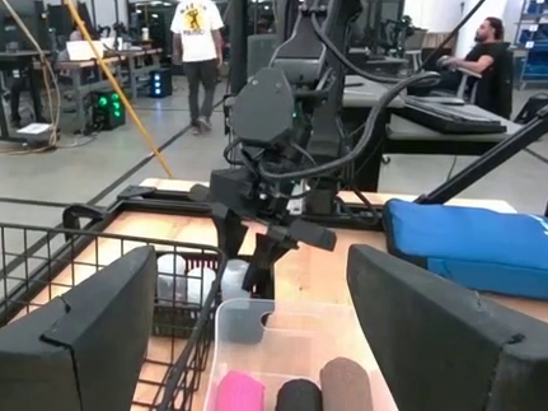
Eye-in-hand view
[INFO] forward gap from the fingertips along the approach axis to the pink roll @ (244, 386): 0.16 m
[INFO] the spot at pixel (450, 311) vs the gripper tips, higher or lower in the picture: lower
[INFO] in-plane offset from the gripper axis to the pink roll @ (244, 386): right by 0.01 m, down by 0.21 m
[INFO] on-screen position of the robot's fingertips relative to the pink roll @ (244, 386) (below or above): above
